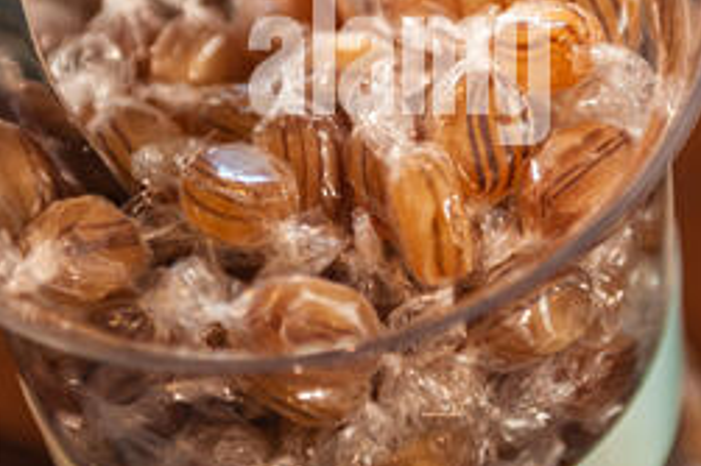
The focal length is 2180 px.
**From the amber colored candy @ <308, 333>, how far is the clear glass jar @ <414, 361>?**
approximately 1.9 cm

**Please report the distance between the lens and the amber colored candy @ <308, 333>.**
approximately 32.4 cm

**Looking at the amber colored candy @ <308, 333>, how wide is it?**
approximately 2.1 cm

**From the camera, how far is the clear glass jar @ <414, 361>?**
approximately 33.3 cm

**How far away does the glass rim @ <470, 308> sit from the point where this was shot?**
approximately 30.7 cm

